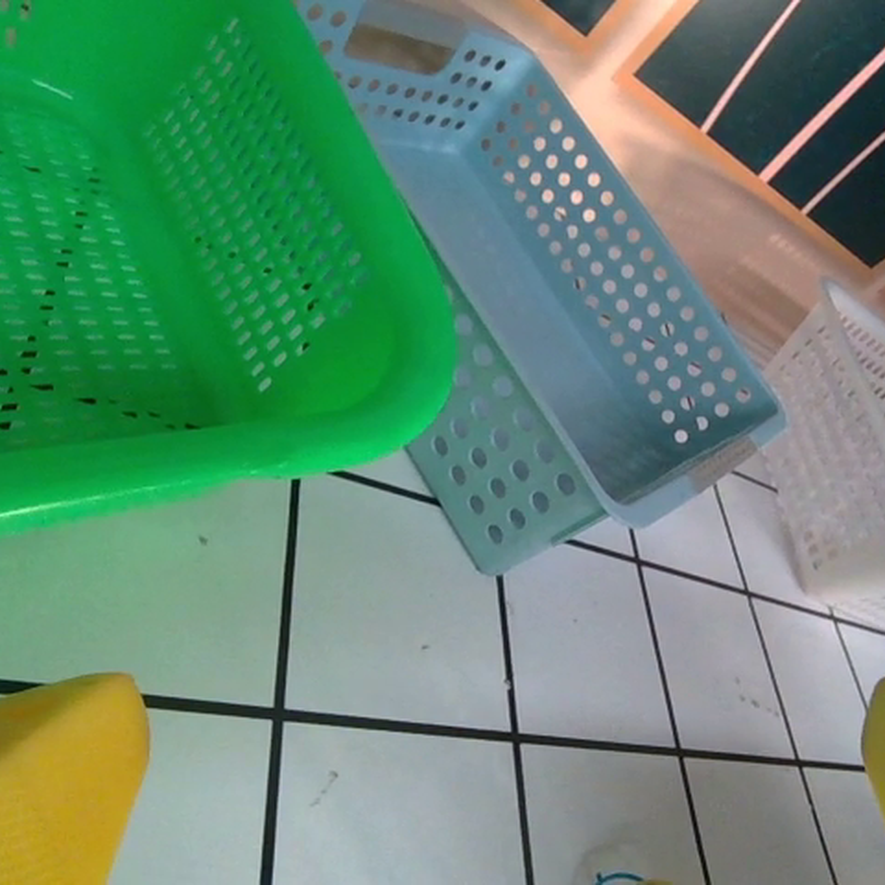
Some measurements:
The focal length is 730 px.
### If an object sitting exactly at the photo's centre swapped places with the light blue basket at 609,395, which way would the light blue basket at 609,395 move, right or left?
left

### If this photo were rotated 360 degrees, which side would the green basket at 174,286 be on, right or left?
left

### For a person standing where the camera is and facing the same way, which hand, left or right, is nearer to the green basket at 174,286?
left

